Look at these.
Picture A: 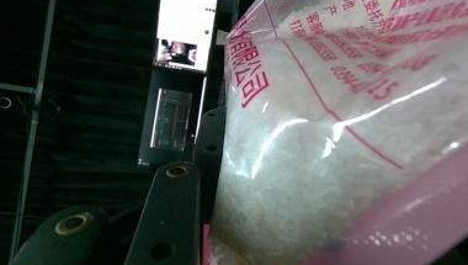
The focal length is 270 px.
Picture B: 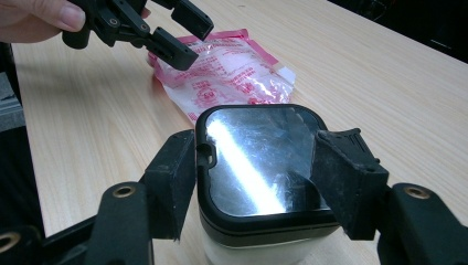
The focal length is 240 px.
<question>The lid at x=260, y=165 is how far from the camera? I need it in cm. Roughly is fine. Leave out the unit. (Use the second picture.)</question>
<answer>12</answer>
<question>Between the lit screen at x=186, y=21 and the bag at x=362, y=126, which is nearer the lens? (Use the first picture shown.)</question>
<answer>bag</answer>
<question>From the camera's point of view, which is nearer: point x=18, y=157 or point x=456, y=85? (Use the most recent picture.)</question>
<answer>point x=18, y=157</answer>
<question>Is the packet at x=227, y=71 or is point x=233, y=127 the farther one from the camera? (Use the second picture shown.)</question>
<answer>packet at x=227, y=71</answer>
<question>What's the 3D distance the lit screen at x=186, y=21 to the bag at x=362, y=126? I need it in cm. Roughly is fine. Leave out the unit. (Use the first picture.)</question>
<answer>166</answer>
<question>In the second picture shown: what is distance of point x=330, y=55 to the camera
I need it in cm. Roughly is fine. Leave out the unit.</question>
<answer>37</answer>
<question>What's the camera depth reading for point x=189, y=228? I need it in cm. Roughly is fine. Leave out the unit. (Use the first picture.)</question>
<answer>6</answer>
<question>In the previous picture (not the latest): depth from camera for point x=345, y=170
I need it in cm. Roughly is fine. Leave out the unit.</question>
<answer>6</answer>
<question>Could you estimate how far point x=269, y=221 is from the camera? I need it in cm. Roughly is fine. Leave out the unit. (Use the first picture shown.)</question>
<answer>7</answer>
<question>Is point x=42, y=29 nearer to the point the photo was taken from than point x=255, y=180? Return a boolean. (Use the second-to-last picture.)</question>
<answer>false</answer>
